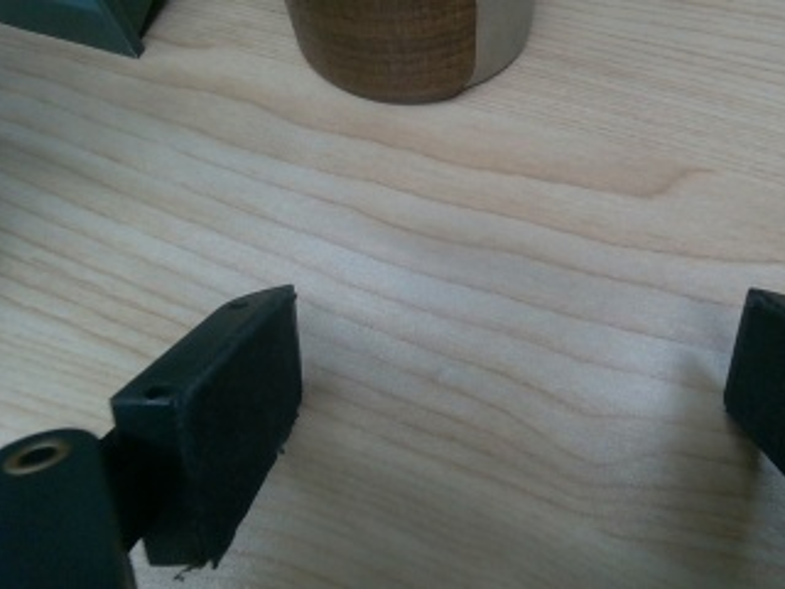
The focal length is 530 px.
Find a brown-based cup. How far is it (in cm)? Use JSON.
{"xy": [401, 40], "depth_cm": 11.8}
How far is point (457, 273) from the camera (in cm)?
11.4
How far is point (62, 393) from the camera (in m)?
0.103
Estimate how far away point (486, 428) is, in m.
0.099
